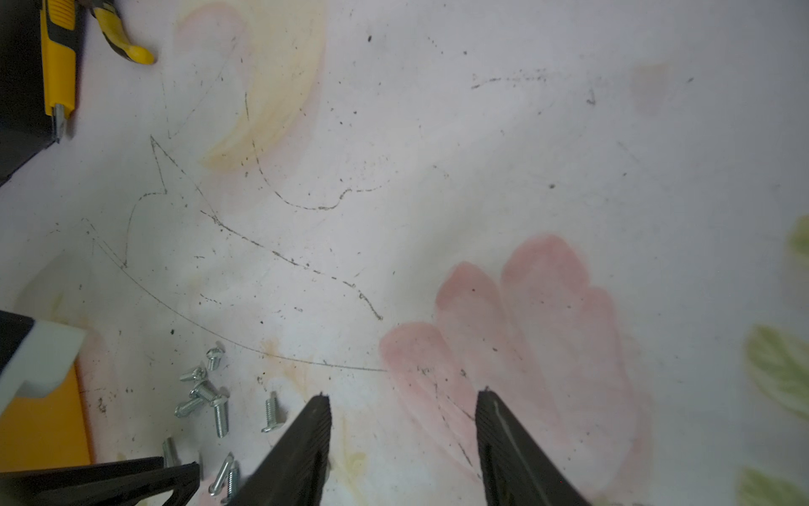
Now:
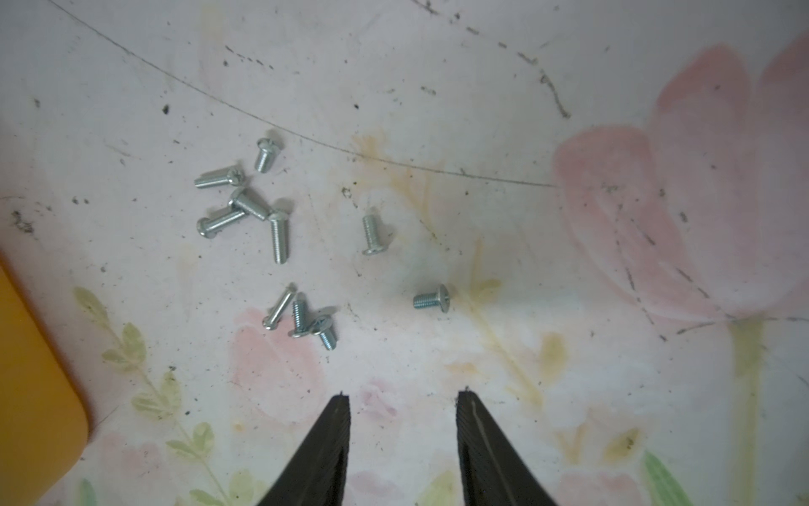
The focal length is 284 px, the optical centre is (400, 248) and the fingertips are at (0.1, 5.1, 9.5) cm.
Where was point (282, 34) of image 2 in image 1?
[225, 285]
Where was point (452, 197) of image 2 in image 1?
[321, 382]
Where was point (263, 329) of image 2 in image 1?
[210, 495]
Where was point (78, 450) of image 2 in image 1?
out of view
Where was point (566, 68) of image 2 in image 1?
[373, 287]
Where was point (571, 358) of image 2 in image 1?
out of view
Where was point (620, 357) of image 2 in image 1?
out of view
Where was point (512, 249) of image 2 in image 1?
[367, 425]
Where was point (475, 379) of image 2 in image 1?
out of view
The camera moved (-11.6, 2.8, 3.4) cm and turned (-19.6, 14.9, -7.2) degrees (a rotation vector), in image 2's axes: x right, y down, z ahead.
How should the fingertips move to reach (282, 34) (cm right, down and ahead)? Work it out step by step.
Match in image 1: (225, 285)
Lens distortion: small
Corrected for the turn = (225, 285) rotated by (19.6, -14.9, 7.2) degrees = (94, 149)
Parallax in x = 94 − 282 = -188 px
Pixels from centre = 94 − 400 = -306 px
Depth = (focal length × move right − pixels from centre × move ahead) / parallax = (284 × (-11.6) − (-306) × 3.4) / (-188) = (-3294.4 − (-1040.4)) / (-188) = -2254 / (-188) = 12.0 cm
Right of the camera ≈ -5.0 cm
Down from the camera ≈ -8.4 cm
Offset = (right, down, depth) − fingertips = (-5.0, -8.4, 12.0) − (0.1, 5.1, 9.5) = (-5.1, -13.5, 2.5) cm
Would the fingertips close on that exact spot? no
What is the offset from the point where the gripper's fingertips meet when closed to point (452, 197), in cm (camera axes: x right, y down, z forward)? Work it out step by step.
Match in image 1: (321, 382)
Lens distortion: small
Corrected for the turn = (321, 382) rotated by (19.6, -14.9, 7.2) degrees = (234, 269)
Parallax in x = 234 − 452 = -218 px
Pixels from centre = 234 − 400 = -166 px
Depth = (focal length × move right − pixels from centre × move ahead) / parallax = (284 × (-11.6) − (-166) × 3.4) / (-218) = (-3294.4 − (-564.4)) / (-218) = -2730 / (-218) = 12.5 cm
Right of the camera = (x − centre x) × depth / focal length = (452 − 400) × 12.5 / 284 = 2.3 cm
Down from the camera = (y − centre y) × depth / focal length = (197 − 248) × 12.5 / 284 = -2.2 cm
Offset = (right, down, depth) − fingertips = (2.3, -2.2, 12.5) − (0.1, 5.1, 9.5) = (2.2, -7.3, 3.0) cm
Would the fingertips close on that exact spot? no
